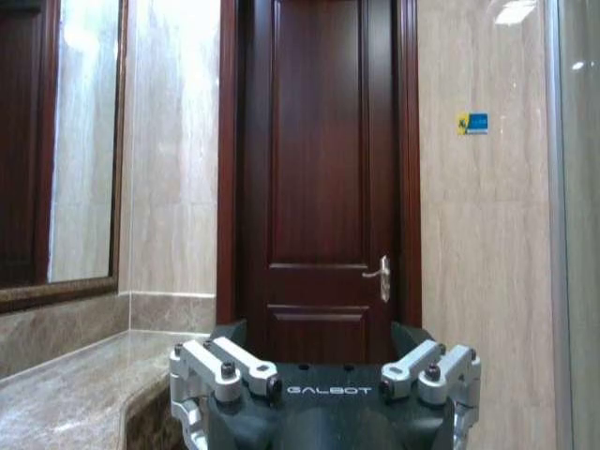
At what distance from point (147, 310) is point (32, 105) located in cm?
65.4

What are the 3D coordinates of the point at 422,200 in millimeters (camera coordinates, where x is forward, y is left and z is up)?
(1204, -460, 81)

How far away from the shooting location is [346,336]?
50.40 inches

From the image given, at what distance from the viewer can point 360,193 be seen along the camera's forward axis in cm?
131.3

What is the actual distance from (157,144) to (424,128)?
1.12m

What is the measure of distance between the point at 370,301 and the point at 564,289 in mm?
709

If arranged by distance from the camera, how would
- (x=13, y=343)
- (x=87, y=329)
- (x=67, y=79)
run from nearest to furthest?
(x=13, y=343)
(x=87, y=329)
(x=67, y=79)

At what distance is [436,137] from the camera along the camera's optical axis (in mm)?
1219

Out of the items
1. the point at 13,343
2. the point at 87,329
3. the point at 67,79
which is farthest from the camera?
the point at 67,79

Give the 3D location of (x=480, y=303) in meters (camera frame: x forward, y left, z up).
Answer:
(1.165, -0.672, -0.222)

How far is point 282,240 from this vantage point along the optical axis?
1.32m

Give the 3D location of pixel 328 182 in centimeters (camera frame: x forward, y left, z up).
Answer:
(132.6, -9.5, 14.8)

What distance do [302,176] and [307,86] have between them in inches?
12.11

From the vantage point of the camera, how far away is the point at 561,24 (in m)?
1.20

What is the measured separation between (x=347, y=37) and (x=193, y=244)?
957mm

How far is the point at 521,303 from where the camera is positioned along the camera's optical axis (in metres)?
1.16

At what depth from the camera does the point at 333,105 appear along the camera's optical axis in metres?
1.34

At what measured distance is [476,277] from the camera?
1172 mm

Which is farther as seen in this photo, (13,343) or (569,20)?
(569,20)

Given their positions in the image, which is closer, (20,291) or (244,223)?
(20,291)

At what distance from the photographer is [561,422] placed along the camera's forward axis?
1094mm

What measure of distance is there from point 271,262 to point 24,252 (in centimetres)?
80.1
